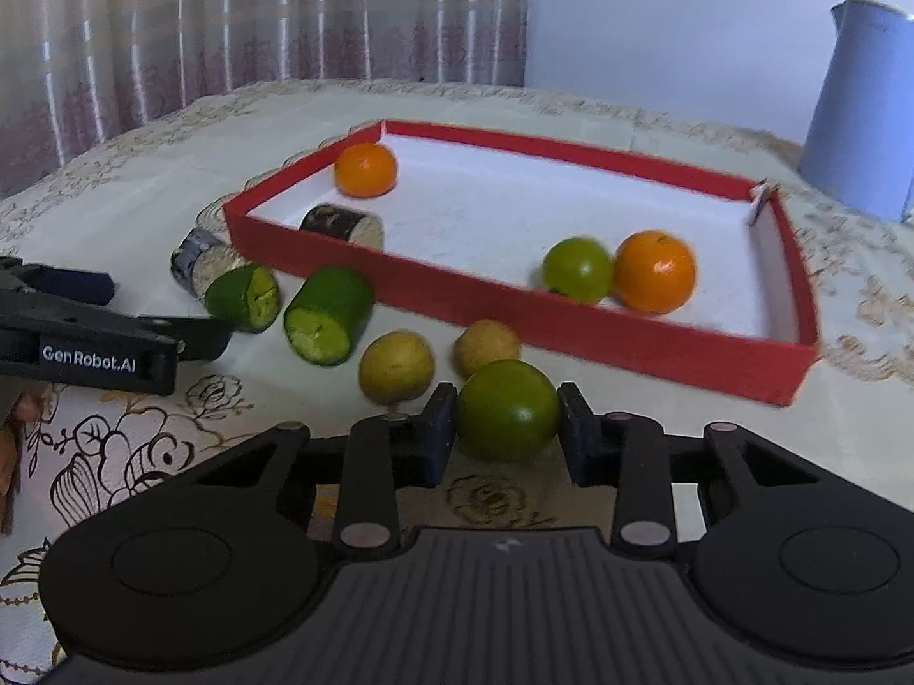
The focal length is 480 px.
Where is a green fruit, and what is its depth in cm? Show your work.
Location: (508, 407)
Edge pixels: (508, 360), (508, 461)
Apparent size = 461 - 360 = 101 px
Actual size ≈ 2.8 cm
Depth = focal length × actual size / apparent size = 480 × 2.8 / 101 = 13.3 cm
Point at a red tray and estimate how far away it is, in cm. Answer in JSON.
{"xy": [763, 361], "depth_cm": 17.0}
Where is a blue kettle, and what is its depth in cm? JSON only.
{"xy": [866, 154], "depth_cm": 37.3}
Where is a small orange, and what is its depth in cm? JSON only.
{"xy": [654, 266], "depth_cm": 21.6}
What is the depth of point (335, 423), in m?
0.165
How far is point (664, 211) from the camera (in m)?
0.326
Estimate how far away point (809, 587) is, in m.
0.040
